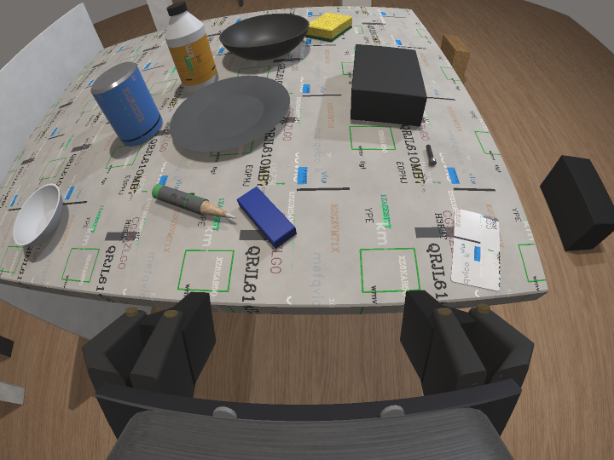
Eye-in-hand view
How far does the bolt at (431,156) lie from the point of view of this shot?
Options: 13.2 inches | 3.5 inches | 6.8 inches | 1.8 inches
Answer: 13.2 inches
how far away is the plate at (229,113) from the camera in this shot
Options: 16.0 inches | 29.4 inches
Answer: 16.0 inches
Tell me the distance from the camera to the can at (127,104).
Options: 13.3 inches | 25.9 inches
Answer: 13.3 inches
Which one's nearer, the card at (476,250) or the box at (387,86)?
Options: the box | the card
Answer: the card
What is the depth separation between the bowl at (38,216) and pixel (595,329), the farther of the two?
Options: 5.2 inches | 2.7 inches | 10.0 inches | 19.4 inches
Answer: 19.4 inches
